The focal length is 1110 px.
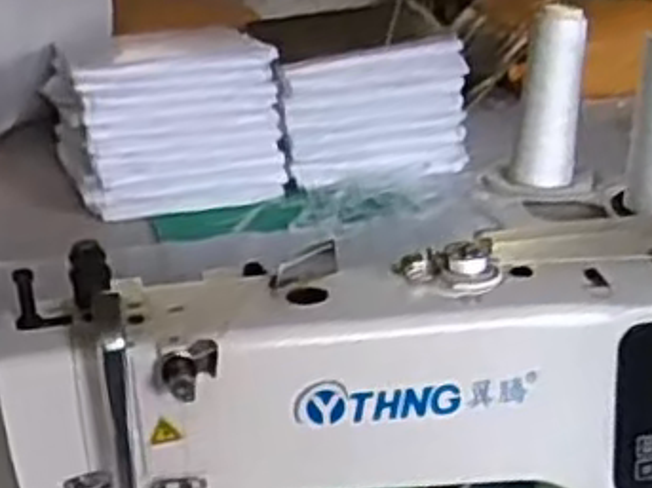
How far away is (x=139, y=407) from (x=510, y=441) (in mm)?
191

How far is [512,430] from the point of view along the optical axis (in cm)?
57.1

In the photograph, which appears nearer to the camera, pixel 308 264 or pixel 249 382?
pixel 249 382

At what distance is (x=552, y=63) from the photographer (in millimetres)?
1061

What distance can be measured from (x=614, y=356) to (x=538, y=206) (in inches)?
21.98

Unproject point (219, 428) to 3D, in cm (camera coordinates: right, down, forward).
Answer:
(-5.2, 9.1, 54.6)

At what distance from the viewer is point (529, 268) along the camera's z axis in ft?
1.953

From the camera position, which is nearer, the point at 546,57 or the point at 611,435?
the point at 611,435

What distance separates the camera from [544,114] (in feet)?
3.535

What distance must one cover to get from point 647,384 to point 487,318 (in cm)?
9.4

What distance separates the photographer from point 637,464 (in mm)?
578

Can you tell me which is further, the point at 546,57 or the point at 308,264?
the point at 546,57

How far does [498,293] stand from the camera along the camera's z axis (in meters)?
0.573

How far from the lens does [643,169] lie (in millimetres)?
1007

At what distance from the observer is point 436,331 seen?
0.548 metres

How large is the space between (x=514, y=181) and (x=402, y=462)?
58.6 centimetres

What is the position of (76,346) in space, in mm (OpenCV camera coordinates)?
(-116, 49, 528)

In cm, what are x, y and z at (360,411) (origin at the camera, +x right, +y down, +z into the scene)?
(1.7, 8.4, 55.5)

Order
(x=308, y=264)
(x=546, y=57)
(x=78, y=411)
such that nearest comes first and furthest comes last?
1. (x=78, y=411)
2. (x=308, y=264)
3. (x=546, y=57)

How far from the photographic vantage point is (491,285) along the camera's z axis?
0.579 metres

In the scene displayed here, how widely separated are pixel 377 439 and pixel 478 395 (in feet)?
0.184

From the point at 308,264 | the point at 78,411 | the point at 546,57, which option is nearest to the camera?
the point at 78,411

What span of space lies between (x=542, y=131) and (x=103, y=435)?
659mm
